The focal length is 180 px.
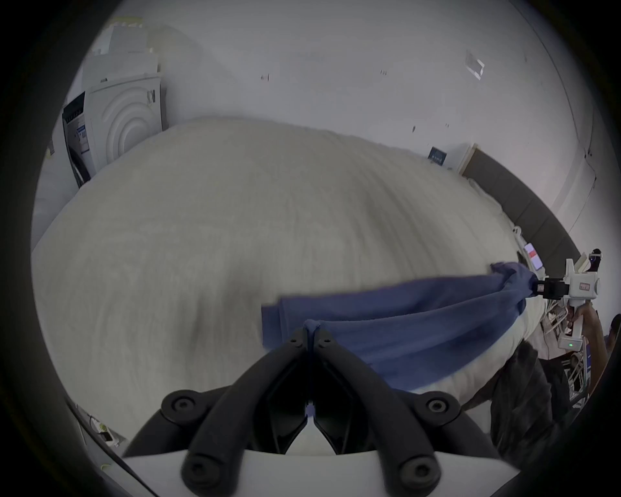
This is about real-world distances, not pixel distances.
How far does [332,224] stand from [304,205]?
2.35 inches

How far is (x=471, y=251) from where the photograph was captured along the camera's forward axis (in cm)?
35.7

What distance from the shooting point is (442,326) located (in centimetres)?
16.1

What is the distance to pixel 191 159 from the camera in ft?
1.177

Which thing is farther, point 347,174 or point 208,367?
point 347,174

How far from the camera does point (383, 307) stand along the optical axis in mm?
193

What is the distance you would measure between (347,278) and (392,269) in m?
0.079

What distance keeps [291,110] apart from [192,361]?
114.0 centimetres

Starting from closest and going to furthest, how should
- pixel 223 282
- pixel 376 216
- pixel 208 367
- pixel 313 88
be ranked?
pixel 208 367
pixel 223 282
pixel 376 216
pixel 313 88

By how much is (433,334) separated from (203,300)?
25.1cm

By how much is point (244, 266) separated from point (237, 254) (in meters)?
0.020

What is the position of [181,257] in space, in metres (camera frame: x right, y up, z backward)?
(-0.162, -0.011, -0.194)

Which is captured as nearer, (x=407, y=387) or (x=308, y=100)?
(x=407, y=387)

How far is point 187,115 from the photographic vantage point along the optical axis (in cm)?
73.9

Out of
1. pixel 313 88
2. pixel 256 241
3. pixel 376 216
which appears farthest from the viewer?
pixel 313 88

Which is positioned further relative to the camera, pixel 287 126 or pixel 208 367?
pixel 287 126

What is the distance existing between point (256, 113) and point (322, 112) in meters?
0.382

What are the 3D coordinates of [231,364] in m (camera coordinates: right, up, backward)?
(-0.072, -0.105, -0.137)

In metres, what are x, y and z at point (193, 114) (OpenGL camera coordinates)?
(-0.699, 0.802, -0.746)

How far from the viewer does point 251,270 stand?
8.11 inches

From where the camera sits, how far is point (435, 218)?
1.322 feet

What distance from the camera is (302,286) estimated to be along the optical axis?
207 mm

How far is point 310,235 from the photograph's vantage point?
0.263 m
